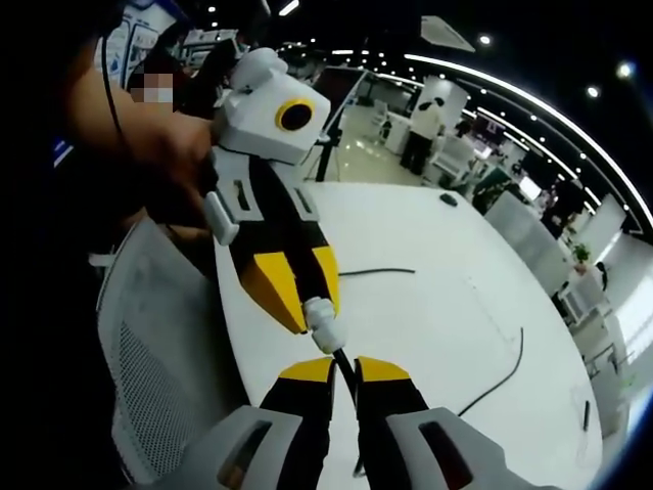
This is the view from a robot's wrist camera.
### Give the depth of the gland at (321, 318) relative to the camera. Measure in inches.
4.6 inches

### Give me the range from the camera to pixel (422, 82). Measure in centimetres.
423.6 centimetres

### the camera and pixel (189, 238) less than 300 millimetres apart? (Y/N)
N

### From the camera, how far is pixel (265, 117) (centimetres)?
12.8 centimetres

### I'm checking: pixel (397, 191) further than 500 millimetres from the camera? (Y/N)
Y

